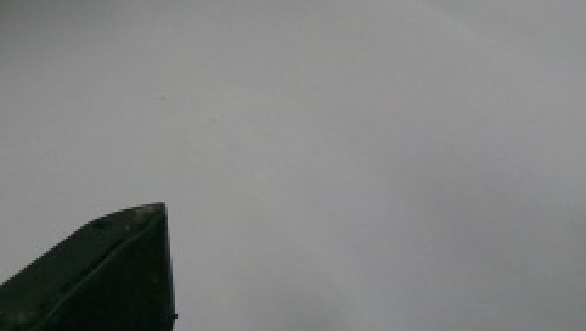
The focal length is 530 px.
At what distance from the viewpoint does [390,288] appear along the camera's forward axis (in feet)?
0.473

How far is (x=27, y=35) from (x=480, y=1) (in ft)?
0.729

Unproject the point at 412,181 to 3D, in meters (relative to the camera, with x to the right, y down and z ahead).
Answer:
(0.039, 0.005, 0.167)

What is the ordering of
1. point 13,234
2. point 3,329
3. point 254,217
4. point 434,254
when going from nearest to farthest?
point 3,329 < point 434,254 < point 254,217 < point 13,234

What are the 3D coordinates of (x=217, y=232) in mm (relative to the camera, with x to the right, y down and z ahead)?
(-23, 21, 173)

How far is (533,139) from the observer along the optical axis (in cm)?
16.5

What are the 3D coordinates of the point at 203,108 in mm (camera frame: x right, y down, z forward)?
(-34, -22, 217)

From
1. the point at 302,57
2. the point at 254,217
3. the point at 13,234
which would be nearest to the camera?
the point at 254,217

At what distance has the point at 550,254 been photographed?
137 mm

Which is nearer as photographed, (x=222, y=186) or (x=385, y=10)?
(x=222, y=186)

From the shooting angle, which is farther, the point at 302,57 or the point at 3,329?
the point at 302,57

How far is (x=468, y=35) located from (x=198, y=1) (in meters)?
0.138

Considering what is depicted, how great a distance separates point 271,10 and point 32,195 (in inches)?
5.03

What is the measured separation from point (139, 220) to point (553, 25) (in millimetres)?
184

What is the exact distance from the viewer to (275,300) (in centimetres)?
15.1

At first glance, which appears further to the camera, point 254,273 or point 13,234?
point 13,234

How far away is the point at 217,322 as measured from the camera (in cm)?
15.1

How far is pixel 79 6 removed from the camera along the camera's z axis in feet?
0.977

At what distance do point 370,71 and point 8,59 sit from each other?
0.179 metres

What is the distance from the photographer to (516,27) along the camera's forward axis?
0.205 metres

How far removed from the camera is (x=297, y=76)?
0.216 metres

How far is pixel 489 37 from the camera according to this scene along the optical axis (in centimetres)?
20.5

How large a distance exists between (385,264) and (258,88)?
0.098 m
